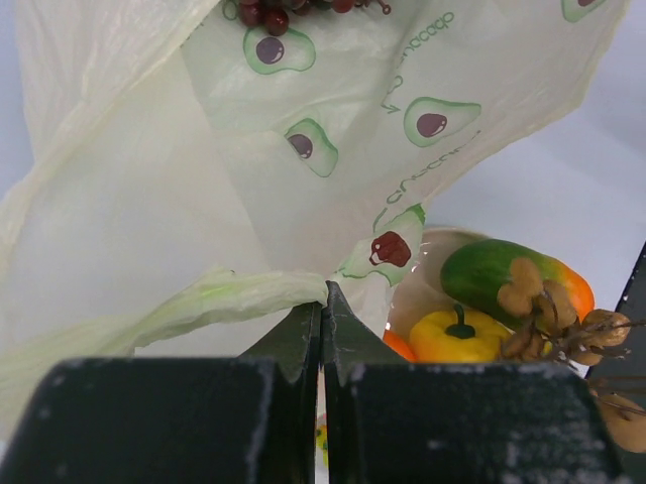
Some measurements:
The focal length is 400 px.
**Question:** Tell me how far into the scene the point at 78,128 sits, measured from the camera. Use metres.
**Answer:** 0.285 meters

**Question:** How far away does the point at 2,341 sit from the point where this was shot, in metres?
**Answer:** 0.266 meters

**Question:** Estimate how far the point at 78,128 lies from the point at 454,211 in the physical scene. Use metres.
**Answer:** 0.303 meters

